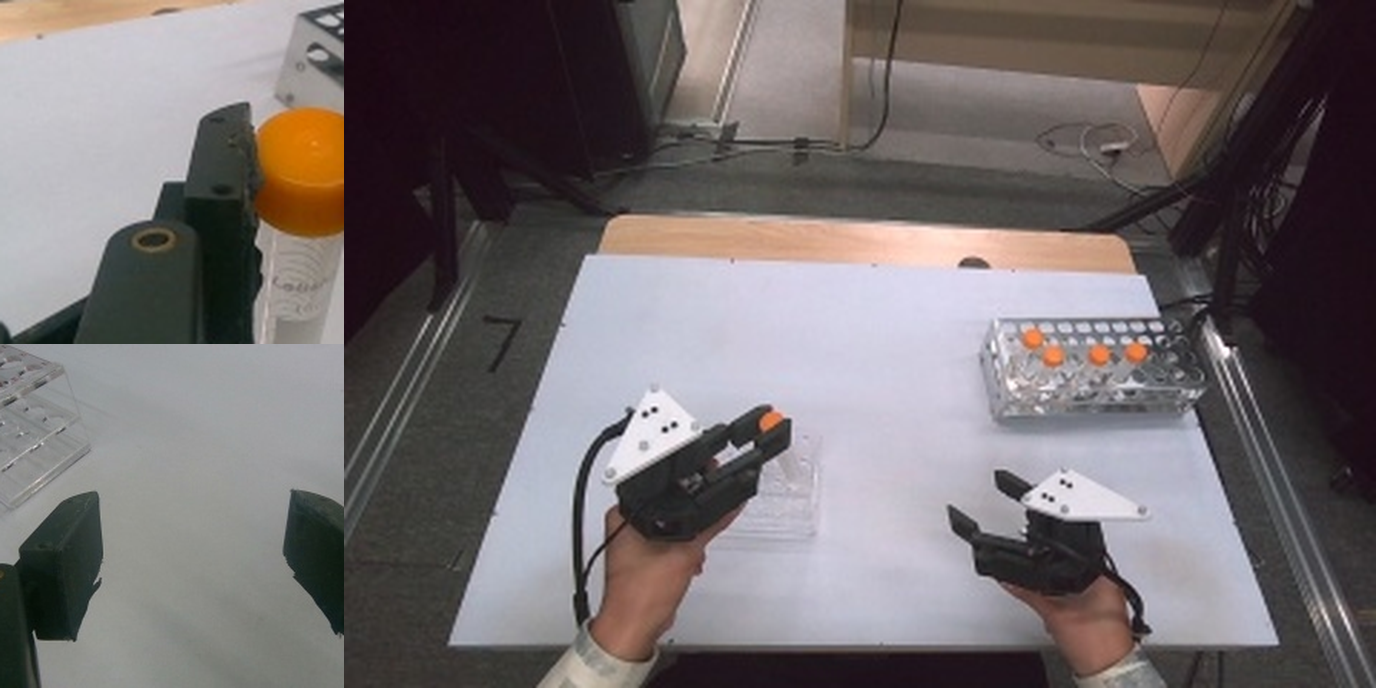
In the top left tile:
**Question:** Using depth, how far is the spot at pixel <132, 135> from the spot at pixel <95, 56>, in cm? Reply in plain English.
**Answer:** In the real scene, the spot at pixel <132, 135> and the spot at pixel <95, 56> are separated by 10.2 centimetres, point to point.

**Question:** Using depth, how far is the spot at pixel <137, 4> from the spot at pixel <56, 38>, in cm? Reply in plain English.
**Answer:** In the real scene, the spot at pixel <137, 4> and the spot at pixel <56, 38> are separated by 13.9 centimetres, point to point.

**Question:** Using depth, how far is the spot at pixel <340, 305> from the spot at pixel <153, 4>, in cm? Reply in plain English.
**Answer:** In the real scene, the spot at pixel <340, 305> and the spot at pixel <153, 4> are separated by 39.3 centimetres, point to point.

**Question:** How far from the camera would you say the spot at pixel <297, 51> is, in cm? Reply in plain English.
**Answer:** The camera sees the spot at pixel <297, 51> at a depth of 41.8 centimetres.

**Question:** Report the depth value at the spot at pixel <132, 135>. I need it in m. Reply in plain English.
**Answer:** The spot at pixel <132, 135> sits 0.399 metres from the camera.

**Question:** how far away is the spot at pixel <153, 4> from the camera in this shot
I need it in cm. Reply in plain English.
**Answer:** The range from the camera to the spot at pixel <153, 4> is 59.3 centimetres.

